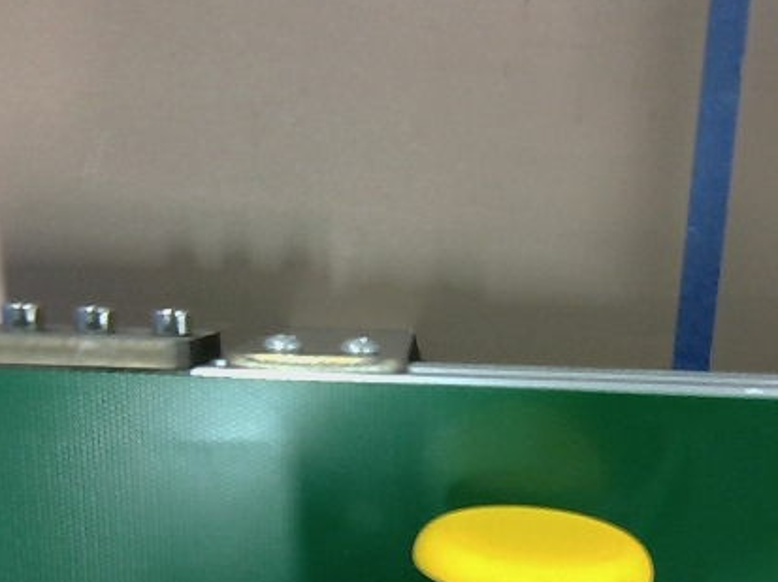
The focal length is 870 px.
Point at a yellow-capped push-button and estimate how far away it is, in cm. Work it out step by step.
Position in the image: (528, 565)
Endpoints: (414, 559), (653, 578)
Apparent size = √((653 − 414)² + (578 − 559)²) = 240 px
True size ≈ 4.1 cm
Depth = focal length × true size / apparent size = 870 × 4.1 / 240 = 14.9 cm
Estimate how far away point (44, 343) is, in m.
0.160
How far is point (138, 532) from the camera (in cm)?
16.7
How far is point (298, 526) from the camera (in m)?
0.167
